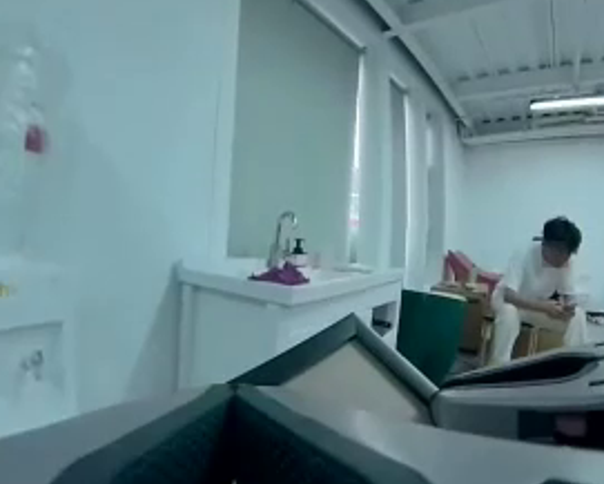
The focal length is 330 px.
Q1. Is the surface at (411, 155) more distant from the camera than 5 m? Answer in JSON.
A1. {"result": false}

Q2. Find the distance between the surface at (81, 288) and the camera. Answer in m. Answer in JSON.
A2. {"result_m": 0.88}

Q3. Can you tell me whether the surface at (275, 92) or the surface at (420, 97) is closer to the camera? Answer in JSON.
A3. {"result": "surface at (275, 92)"}

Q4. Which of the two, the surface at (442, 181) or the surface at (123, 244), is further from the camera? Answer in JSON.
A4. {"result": "surface at (442, 181)"}

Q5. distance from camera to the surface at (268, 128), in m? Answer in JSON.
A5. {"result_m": 1.61}

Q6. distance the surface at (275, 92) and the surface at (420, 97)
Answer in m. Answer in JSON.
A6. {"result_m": 2.42}

